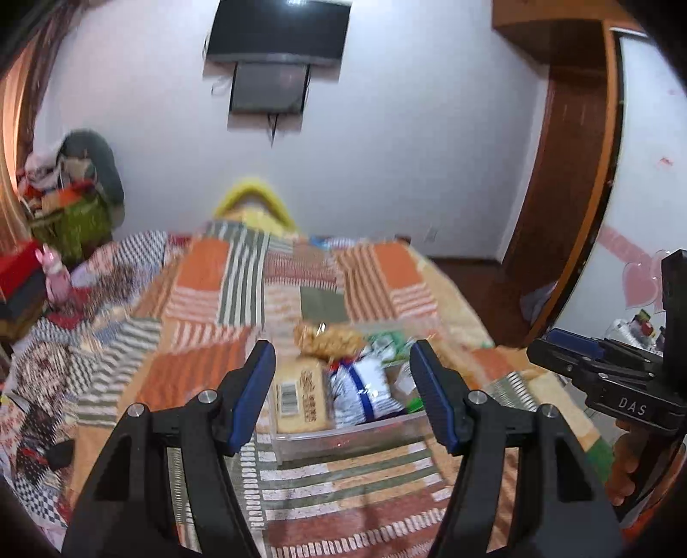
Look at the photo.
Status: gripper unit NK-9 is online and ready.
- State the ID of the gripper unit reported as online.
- The gripper unit's ID is NK-9.
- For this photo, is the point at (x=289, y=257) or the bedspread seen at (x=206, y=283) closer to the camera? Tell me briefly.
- The bedspread seen at (x=206, y=283) is closer.
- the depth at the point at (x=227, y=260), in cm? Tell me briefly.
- I'd say 63.5 cm.
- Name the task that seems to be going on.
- Handling packaged items in a clear bin
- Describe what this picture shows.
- A gripper's two dark fingers reach toward a clear container of packaged items on a colorful patchwork-patterned bed, with another hand-held device at the right and screens on the wall behind.
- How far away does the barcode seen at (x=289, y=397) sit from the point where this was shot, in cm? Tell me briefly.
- It's about 23.4 cm away.
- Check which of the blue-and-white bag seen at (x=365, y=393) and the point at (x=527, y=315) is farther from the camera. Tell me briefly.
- The point at (x=527, y=315) sits farther back.
